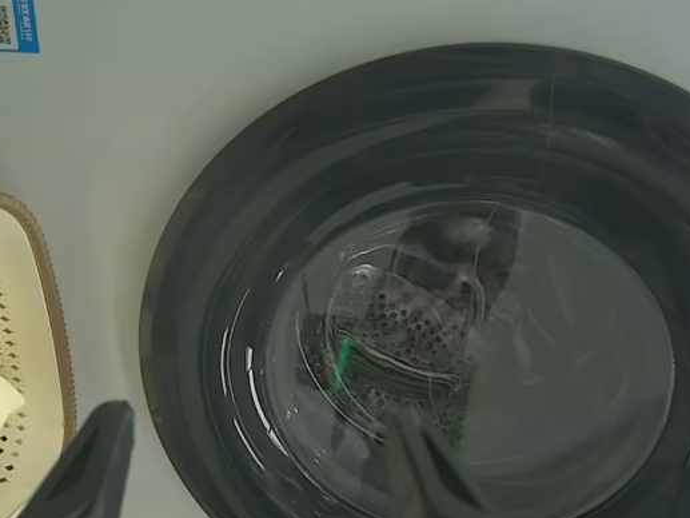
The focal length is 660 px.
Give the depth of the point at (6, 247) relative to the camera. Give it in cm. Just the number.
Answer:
48.3
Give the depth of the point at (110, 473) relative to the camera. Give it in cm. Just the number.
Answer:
9.1
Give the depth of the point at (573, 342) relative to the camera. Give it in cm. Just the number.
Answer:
52.2
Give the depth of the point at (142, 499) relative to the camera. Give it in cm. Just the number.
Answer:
61.5
